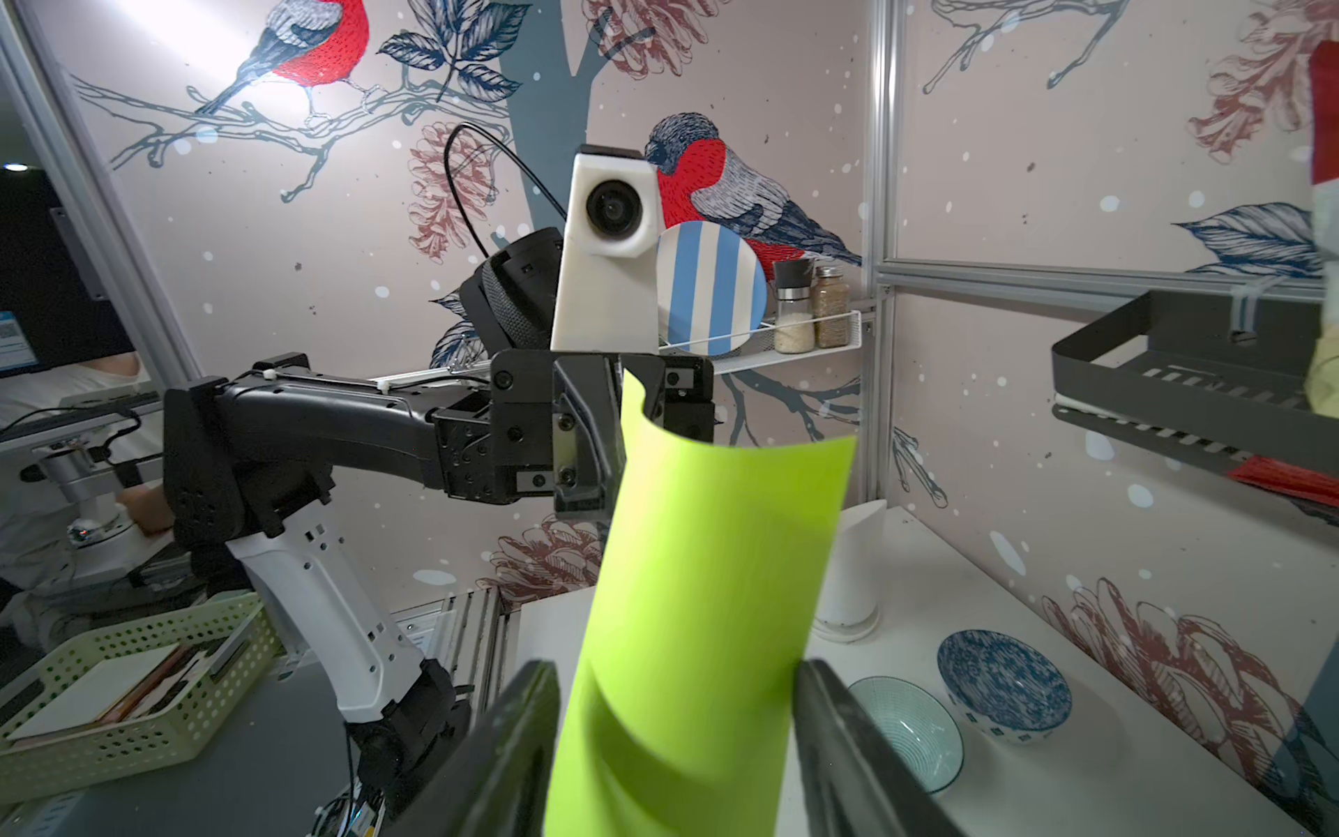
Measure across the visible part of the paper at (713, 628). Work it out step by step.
Physical size ≈ 4.2 cm
Opposite edges: (593, 606), (805, 645)
Size in pixels = √((805 - 593)² + (645 - 606)²) = 216 px
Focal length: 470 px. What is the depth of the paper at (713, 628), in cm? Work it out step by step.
Depth = focal length × physical size / size in pixels = 470 × 4.2 / 216 = 9.1 cm
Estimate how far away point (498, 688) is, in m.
0.656
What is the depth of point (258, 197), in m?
0.588
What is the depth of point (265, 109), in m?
0.566
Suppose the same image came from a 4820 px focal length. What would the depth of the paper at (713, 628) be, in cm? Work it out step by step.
Depth = focal length × physical size / size in pixels = 4820 × 4.2 / 216 = 93.7 cm
